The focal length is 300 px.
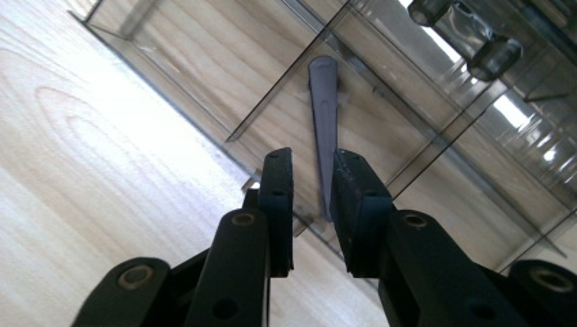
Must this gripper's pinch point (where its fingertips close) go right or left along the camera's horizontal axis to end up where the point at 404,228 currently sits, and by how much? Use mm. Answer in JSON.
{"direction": "right", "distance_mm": 17}

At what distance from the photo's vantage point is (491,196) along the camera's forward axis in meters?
0.145

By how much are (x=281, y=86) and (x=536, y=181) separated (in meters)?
0.133

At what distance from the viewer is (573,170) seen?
0.141 m

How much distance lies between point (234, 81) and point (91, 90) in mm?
75

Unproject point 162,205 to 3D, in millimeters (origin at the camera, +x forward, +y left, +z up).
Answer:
(156, 66, -22)

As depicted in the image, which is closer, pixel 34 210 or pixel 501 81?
pixel 501 81

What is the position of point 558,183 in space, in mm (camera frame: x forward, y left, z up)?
(143, -131, -10)

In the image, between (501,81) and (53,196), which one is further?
(53,196)

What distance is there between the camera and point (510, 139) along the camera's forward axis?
0.141 metres

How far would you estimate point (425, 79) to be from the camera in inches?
5.51

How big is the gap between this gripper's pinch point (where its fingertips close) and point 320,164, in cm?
3.5

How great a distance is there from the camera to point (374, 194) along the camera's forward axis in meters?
0.073

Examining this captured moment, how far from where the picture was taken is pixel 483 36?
8.7 centimetres

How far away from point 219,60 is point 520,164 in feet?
0.508

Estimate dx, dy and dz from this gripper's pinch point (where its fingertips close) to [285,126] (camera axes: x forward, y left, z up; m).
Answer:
(0.035, 0.010, 0.025)

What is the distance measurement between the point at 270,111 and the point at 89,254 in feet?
0.417

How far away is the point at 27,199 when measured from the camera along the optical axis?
0.160m

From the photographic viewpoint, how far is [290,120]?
14.7 centimetres

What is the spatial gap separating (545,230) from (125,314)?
18.3 centimetres

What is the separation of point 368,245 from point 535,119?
12.3cm

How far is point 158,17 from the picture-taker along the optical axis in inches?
5.67

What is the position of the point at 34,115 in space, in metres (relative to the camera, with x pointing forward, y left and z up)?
(0.154, 0.133, 0.025)

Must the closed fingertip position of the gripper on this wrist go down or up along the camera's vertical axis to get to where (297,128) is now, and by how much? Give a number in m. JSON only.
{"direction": "up", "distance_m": 0.024}
